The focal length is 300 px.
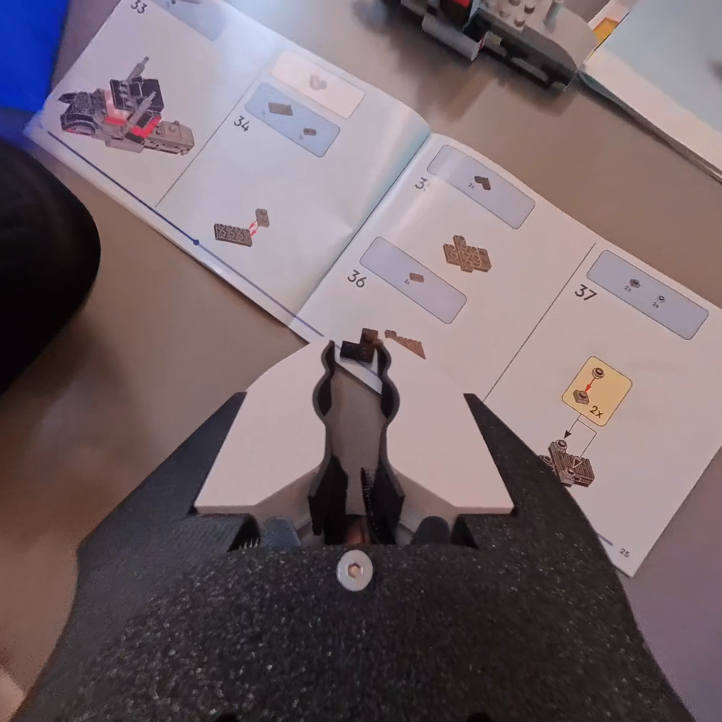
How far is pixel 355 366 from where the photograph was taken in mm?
152

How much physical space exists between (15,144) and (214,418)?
221 millimetres

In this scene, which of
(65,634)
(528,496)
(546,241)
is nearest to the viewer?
(65,634)

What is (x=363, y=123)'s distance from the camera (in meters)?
0.16

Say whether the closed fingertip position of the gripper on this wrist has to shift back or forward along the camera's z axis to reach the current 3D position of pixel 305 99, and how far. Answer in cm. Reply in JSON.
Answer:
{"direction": "forward", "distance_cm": 2.0}

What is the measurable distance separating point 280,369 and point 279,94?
162mm

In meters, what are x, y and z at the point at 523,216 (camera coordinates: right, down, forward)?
(0.082, -0.072, 0.152)

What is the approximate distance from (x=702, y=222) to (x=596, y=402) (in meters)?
0.10

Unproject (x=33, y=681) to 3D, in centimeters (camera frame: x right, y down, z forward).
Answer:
(-16.3, 15.9, 15.0)

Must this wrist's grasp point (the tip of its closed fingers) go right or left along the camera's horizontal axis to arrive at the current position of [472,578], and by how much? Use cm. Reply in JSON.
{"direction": "right", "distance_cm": 2.0}

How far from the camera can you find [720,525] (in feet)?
0.44

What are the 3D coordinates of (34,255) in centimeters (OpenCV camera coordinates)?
(-15.9, -5.2, 14.8)

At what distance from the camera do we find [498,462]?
0.07 m

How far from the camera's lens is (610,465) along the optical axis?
0.14 m

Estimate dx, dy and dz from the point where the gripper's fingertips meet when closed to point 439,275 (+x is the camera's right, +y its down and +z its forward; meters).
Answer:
(0.041, -0.035, 0.008)

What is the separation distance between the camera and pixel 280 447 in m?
0.08

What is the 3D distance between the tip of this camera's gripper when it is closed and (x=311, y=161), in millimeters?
102

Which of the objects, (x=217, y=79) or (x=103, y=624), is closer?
(x=103, y=624)

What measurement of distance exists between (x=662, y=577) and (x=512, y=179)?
198mm

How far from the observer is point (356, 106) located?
161 mm

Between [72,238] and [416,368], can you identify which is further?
[72,238]

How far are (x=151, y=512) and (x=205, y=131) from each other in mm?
194

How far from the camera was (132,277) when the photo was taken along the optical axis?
16.4 cm

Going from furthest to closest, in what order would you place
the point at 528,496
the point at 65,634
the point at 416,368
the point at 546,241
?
the point at 546,241 → the point at 416,368 → the point at 528,496 → the point at 65,634

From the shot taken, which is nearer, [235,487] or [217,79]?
[235,487]

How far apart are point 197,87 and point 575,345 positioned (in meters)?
0.24

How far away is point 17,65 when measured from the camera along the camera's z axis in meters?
0.16
